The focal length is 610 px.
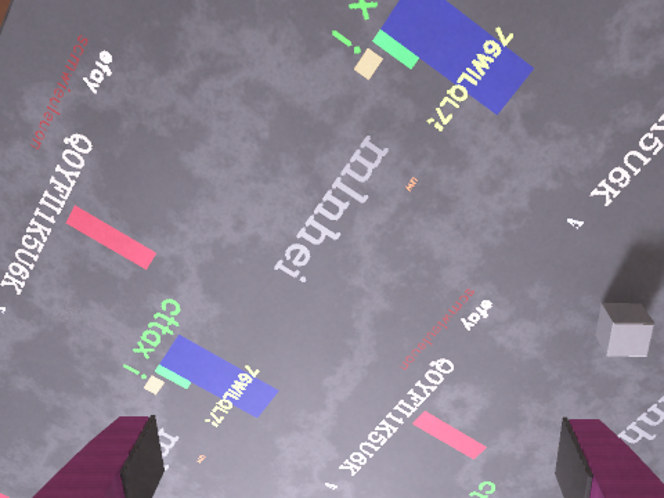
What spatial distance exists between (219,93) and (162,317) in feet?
0.37

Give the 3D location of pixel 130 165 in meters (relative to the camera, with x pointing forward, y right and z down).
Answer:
(0.264, -0.086, -0.036)

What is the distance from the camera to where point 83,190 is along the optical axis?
0.890ft

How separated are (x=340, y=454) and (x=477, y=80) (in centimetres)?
20.4

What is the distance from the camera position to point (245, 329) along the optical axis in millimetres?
295

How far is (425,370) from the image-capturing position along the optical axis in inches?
11.63

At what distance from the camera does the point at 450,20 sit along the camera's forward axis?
22.6cm

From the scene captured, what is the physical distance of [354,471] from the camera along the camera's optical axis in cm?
32.8

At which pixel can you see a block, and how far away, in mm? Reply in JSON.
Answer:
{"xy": [624, 329], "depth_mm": 256}

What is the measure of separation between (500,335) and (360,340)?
6.6 cm

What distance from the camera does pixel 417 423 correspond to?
31.0cm

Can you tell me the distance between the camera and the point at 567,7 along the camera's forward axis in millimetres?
220

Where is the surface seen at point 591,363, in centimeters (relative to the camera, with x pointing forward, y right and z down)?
(28.5, 12.5, 5.5)

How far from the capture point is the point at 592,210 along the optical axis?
253 millimetres

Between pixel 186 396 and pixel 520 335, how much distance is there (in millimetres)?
171
